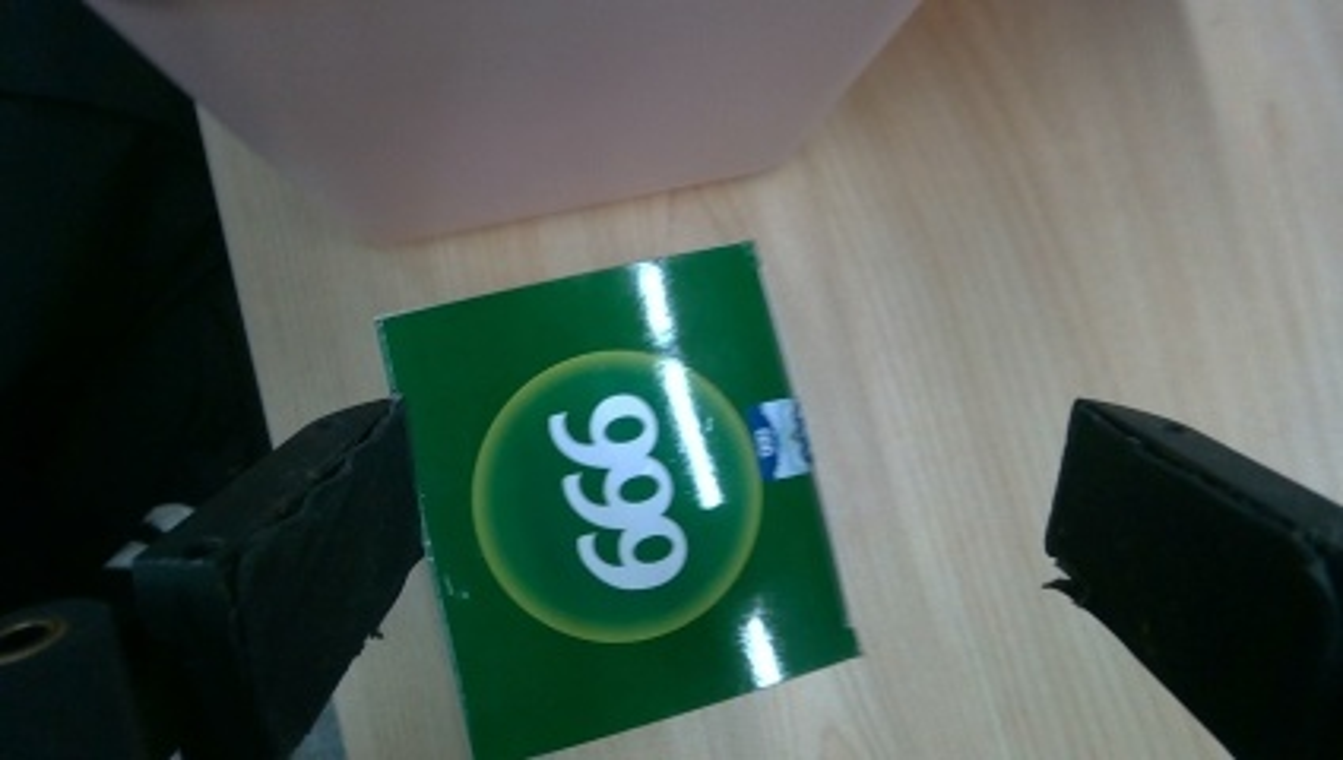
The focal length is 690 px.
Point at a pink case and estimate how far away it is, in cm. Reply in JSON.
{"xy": [460, 115], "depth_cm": 14.3}
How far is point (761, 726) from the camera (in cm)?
21.0
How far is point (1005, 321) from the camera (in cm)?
23.6
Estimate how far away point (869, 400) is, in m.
0.226
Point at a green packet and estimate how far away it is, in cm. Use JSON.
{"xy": [635, 577], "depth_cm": 12.8}
